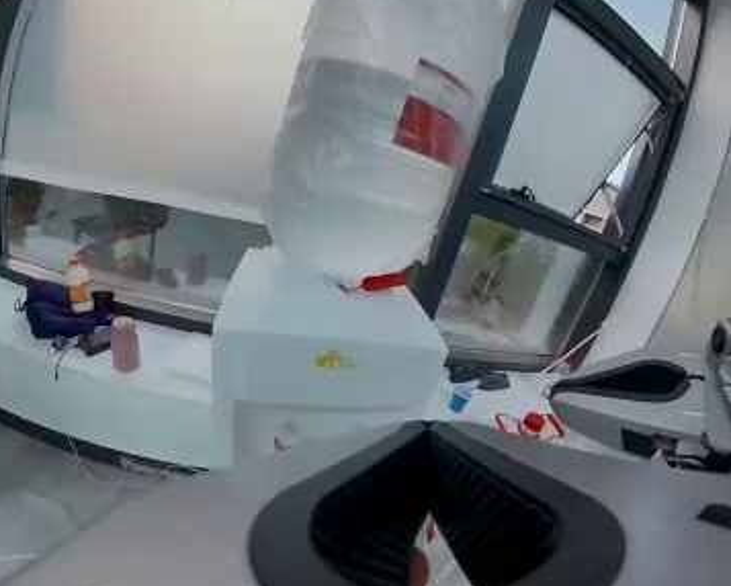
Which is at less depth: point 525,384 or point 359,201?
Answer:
point 359,201
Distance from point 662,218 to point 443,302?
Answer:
1081 millimetres
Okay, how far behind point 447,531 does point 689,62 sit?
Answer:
632 millimetres
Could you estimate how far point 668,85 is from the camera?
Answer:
765 millimetres
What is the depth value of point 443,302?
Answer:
1197 millimetres
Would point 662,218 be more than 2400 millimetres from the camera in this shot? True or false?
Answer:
false
